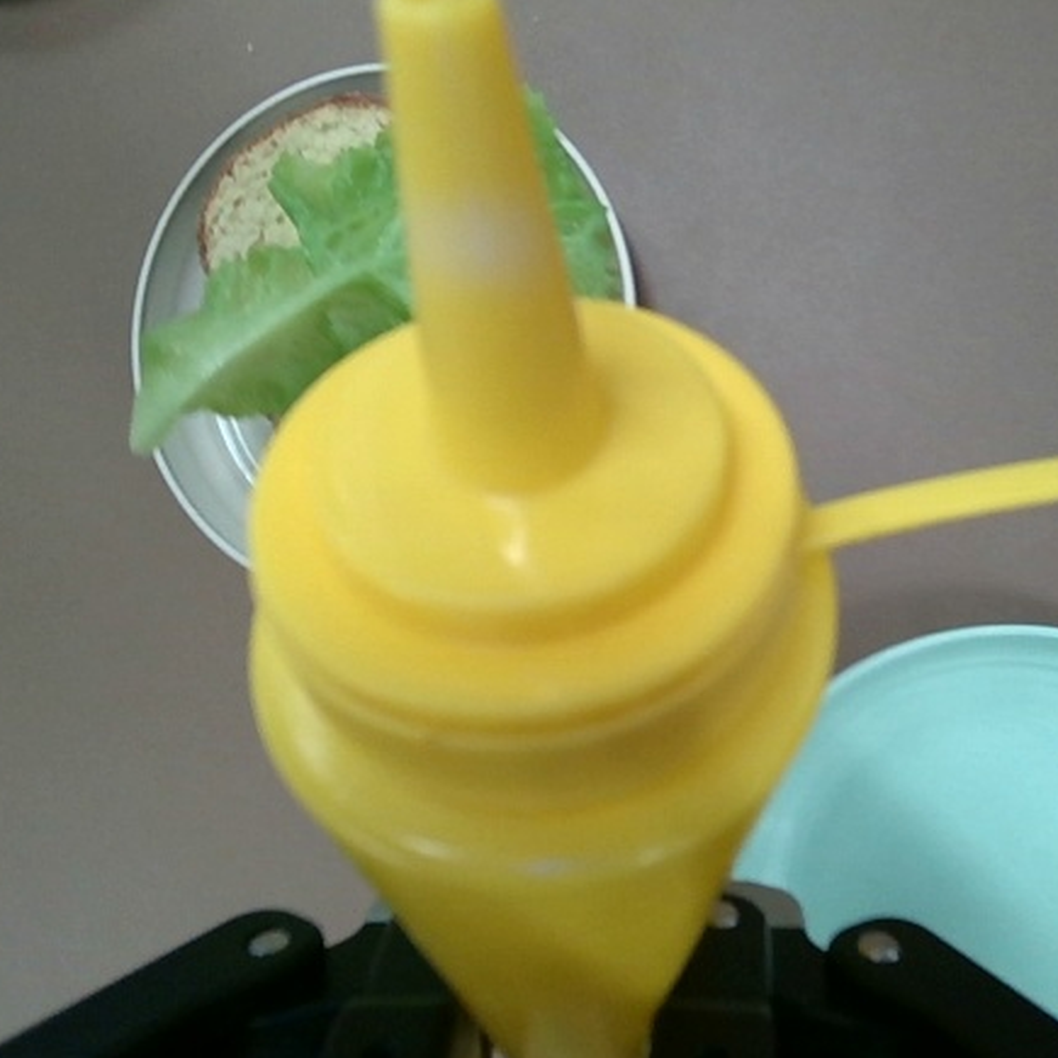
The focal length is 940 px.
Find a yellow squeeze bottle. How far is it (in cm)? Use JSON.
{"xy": [548, 614], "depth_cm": 6.9}
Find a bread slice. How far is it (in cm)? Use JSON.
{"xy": [239, 217], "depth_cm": 35.0}
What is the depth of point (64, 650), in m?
0.392
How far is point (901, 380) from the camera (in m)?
0.333
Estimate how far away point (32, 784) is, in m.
0.393
